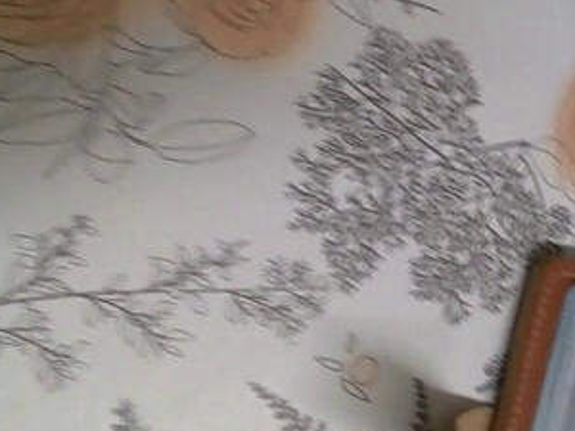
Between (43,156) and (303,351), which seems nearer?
(43,156)

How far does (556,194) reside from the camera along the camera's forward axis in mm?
189

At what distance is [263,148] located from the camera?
0.509ft

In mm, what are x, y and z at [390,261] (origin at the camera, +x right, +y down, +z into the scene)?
(24, 11, 173)

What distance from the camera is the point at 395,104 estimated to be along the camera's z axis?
165 millimetres

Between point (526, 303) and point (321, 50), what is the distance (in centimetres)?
8.7

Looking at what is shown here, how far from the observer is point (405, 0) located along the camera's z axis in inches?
6.32

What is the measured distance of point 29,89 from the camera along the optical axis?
0.443 ft

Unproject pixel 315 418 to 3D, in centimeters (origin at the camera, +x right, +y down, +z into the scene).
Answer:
(0.7, 4.7, 17.4)

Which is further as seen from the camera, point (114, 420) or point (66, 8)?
point (114, 420)

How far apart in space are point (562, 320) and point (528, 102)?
0.187 ft

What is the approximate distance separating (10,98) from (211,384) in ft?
0.236

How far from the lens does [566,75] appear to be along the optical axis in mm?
182

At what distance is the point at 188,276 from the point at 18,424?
0.043 m

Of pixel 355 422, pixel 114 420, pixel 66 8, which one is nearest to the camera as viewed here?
pixel 66 8

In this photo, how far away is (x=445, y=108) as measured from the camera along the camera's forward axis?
17.0cm

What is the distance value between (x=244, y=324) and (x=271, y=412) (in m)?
0.023

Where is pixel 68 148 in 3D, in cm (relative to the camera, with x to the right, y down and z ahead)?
(-4.1, -1.3, 14.0)

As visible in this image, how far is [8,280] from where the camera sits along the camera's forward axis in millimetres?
141

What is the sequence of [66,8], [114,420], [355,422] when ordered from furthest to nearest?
[355,422] → [114,420] → [66,8]

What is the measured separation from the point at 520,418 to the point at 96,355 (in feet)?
0.363

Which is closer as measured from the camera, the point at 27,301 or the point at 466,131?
the point at 27,301

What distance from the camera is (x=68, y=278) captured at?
0.145 metres
